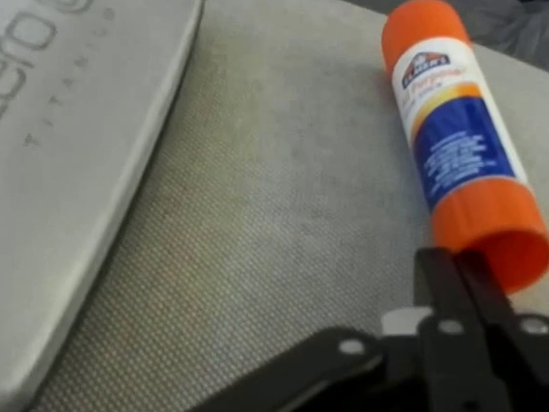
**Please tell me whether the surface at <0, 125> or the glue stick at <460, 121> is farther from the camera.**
The glue stick at <460, 121>

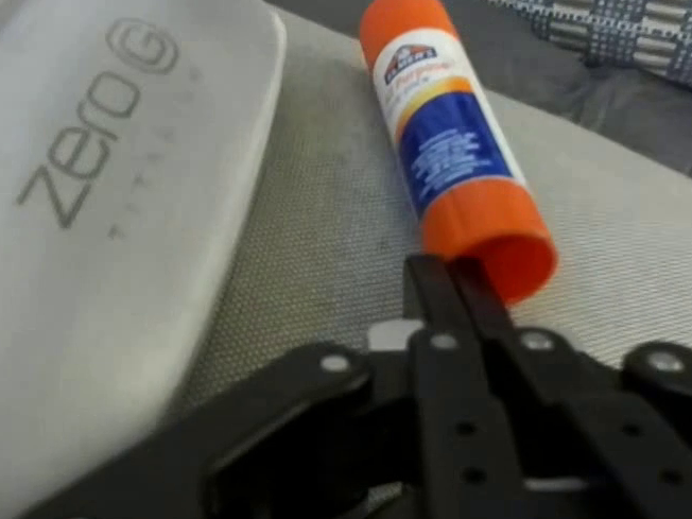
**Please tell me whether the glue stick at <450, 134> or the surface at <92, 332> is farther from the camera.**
The glue stick at <450, 134>

